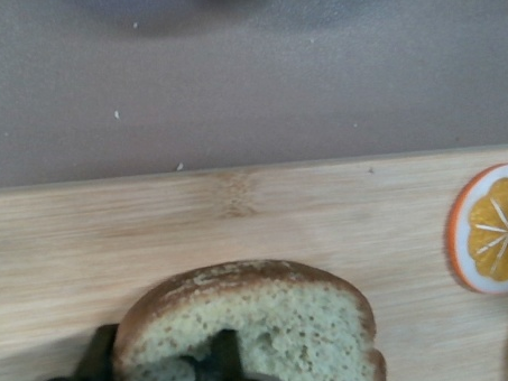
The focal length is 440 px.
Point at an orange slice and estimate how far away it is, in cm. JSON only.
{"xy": [501, 216], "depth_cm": 18.6}
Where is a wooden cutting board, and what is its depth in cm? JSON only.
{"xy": [51, 261], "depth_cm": 14.9}
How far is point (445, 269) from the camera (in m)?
0.19
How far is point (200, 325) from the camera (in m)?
0.15
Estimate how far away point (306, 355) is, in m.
0.16
